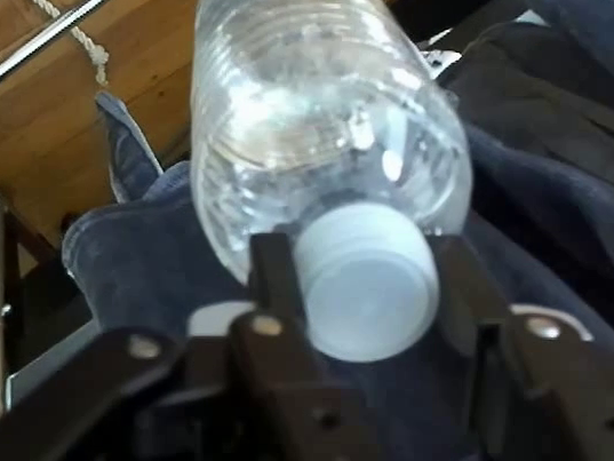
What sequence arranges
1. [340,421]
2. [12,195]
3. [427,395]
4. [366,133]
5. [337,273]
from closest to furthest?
[340,421] < [337,273] < [366,133] < [427,395] < [12,195]

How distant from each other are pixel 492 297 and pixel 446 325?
1.5 cm

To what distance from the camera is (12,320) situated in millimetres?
808

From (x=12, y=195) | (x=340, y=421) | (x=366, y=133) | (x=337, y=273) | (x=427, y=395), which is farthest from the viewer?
(x=12, y=195)

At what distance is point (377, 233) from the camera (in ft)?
0.52

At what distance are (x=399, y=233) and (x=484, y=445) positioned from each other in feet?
0.13

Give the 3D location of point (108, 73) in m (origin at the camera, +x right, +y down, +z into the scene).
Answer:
(-0.267, -0.210, 1.094)

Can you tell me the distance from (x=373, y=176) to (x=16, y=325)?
700 millimetres

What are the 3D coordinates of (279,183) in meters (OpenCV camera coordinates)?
(-0.006, -0.010, 0.184)

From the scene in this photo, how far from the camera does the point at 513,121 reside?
54.8cm

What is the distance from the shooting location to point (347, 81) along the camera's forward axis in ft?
0.60

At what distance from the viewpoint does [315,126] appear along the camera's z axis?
0.18 metres

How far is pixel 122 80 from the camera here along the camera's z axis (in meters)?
1.11

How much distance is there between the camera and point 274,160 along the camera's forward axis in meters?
0.18

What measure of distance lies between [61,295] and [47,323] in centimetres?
7.0

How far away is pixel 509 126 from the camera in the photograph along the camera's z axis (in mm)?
549

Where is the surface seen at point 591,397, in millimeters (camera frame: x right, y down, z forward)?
(34, 20, 109)

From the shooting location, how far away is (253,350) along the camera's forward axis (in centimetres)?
12.2

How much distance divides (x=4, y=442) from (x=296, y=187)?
0.10 m

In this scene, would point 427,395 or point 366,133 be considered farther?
point 427,395

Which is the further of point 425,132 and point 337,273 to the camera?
point 425,132

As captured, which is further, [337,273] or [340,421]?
[337,273]

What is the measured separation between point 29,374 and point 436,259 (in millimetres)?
664
